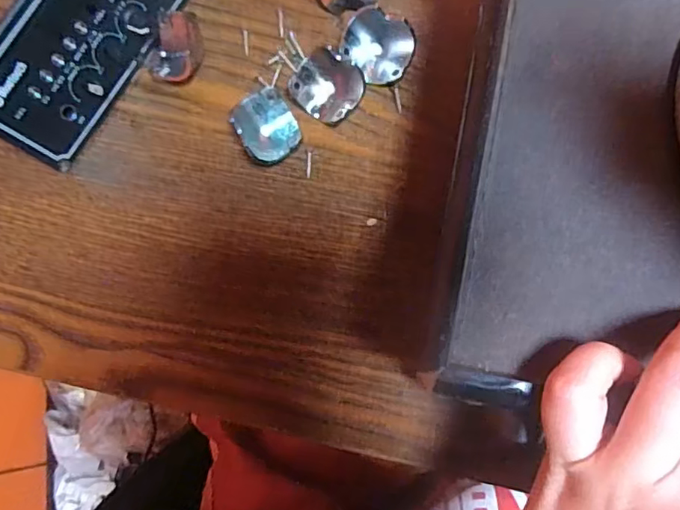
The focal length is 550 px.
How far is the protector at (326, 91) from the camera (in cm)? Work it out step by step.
Opposite edges: (298, 65), (357, 107)
Real size ≈ 3.7 cm
Size in pixels = √((357 - 298)² + (107 - 65)²) = 72 px
Depth = focal length · real size / size in pixels = 550 · 3.7 / 72 = 28.3 cm
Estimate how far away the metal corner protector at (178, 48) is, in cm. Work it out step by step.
Opposite edges: (175, 11), (175, 85)
Real size ≈ 4.0 cm
Size in pixels = 85 - 11 = 74 px
Depth = focal length · real size / size in pixels = 550 · 4.0 / 74 = 29.7 cm
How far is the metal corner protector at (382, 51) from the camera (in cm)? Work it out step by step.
Opposite edges: (378, 6), (378, 87)
Real size ≈ 4.1 cm
Size in pixels = 87 - 6 = 81 px
Depth = focal length · real size / size in pixels = 550 · 4.1 / 81 = 27.8 cm
